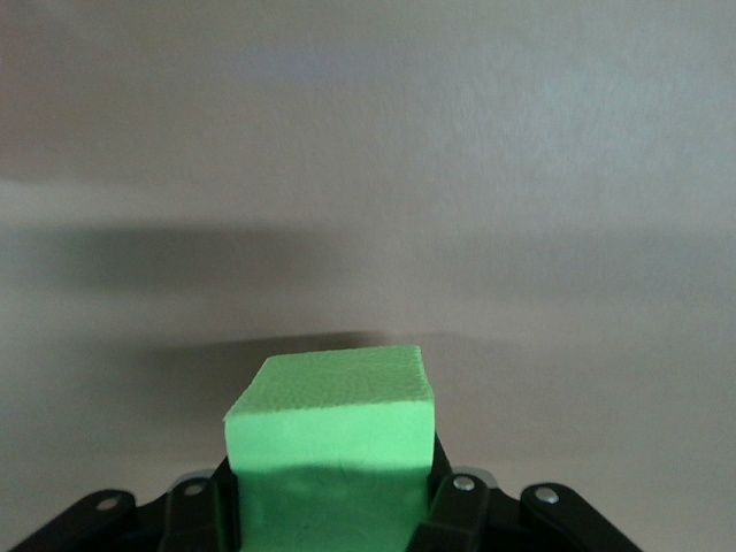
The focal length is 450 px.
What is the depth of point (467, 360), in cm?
21.4
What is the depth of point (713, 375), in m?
0.219
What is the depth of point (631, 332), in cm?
21.4
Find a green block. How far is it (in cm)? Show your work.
Pixel: (330, 430)
Edge pixels: (227, 449), (432, 449)
Apparent size = 432 - 227 = 205 px
Physical size: about 5.4 cm
Depth = focal length * physical size / apparent size = 450 * 5.4 / 205 = 11.9 cm
